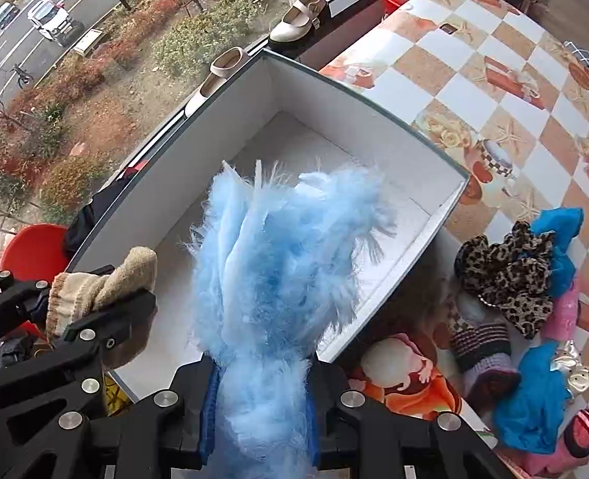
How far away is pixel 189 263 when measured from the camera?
311mm

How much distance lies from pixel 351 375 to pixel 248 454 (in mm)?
151

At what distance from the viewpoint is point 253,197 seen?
10.0 centimetres

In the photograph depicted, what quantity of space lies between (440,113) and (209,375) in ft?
1.171

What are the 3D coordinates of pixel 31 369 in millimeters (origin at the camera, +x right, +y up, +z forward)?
(-96, -48, 80)

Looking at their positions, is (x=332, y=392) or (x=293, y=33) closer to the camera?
(x=332, y=392)

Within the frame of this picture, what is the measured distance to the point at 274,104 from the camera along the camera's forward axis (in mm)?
323

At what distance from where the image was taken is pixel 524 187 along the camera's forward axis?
0.944 ft

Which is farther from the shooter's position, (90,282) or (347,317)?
(90,282)

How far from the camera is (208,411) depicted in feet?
0.235

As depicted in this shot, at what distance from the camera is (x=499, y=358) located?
0.215 meters

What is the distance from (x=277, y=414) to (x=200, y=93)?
828mm

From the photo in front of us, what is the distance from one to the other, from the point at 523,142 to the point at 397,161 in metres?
0.198

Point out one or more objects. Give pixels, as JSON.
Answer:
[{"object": "checkered tablecloth", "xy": [509, 58]}]

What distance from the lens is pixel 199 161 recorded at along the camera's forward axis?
0.937ft

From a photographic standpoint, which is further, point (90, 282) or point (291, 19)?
point (291, 19)

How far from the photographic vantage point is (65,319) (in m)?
0.115

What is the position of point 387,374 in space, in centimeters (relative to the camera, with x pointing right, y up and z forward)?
(6.9, -9.6, 20.9)
